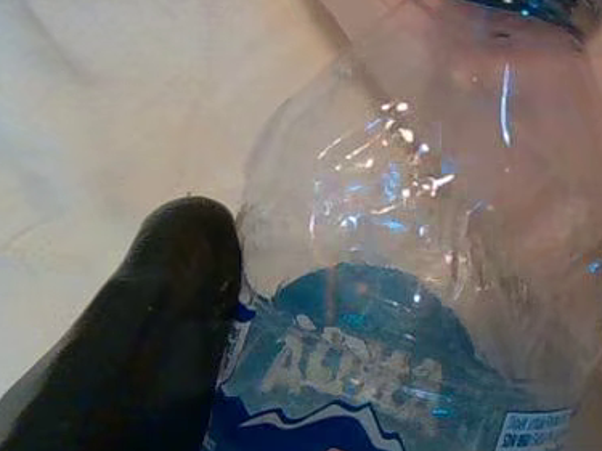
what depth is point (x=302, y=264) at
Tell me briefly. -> Approximately 8.6 centimetres.
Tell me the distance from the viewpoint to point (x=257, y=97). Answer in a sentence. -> It's roughly 21.2 centimetres from the lens.
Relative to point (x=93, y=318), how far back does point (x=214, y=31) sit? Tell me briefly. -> Close to 15.6 centimetres.
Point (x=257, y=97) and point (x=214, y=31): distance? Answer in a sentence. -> The distance is about 3.3 centimetres.
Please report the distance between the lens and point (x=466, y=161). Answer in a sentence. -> I'd say 8.5 centimetres.
